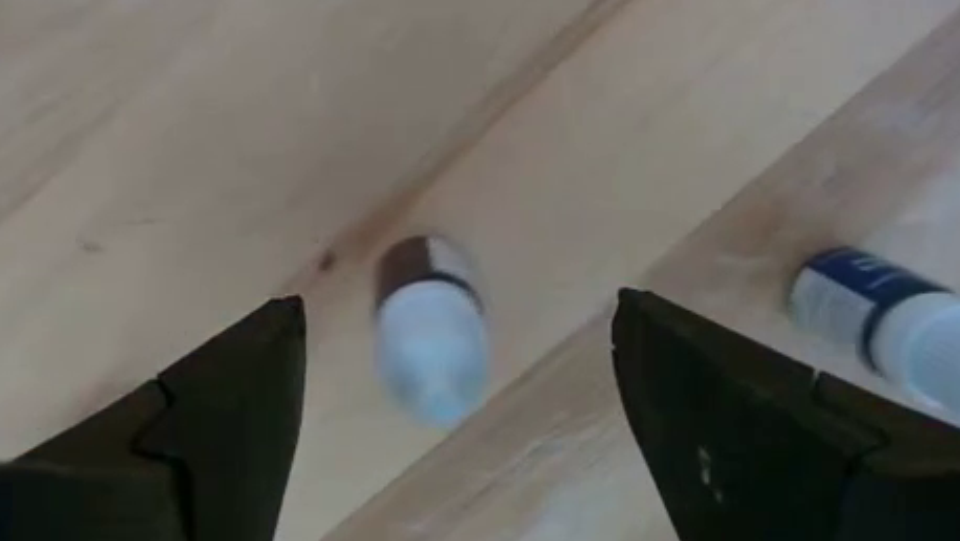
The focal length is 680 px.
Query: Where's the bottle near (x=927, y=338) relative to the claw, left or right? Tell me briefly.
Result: From what I can see, right.
